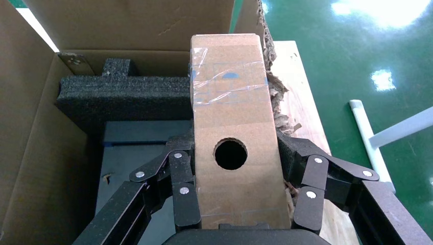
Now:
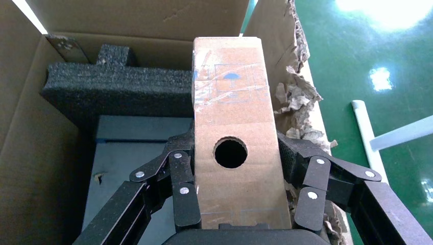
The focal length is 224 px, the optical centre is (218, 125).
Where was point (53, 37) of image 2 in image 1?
[64, 54]
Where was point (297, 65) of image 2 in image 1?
[268, 64]
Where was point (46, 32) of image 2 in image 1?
[58, 51]
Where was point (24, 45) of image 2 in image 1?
[40, 62]
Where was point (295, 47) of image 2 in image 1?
[265, 49]
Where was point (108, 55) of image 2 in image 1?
[112, 67]
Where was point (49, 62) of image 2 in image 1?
[62, 76]
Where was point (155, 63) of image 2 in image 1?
[154, 72]
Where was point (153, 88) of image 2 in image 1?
[153, 94]
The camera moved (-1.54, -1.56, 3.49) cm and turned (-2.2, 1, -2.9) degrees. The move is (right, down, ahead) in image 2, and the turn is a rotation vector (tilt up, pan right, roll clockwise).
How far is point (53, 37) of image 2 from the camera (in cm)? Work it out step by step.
In image 1: (64, 54)
Lens distortion: small
Without the rotation = (64, 54) rotated by (2.2, -1, 2.9) degrees = (60, 35)
Shift in x = 60 − 53 = 7 px, too small to triangulate
Depth ≈ 30.9 cm
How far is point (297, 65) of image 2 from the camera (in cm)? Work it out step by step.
In image 1: (268, 64)
Lens distortion: small
Without the rotation = (268, 64) rotated by (2.2, -1, 2.9) degrees = (268, 57)
Shift in x = 268 − 297 = -29 px
Pixels from centre = 268 − 218 = 50 px
Depth = (focal length × move right − pixels from centre × move ahead) ÷ shift = (224 × (-1.54) − 50 × 3.49) ÷ (-29) = (-344.96 − 174.5) ÷ (-29) = -519.46 ÷ (-29) = 17.9 cm
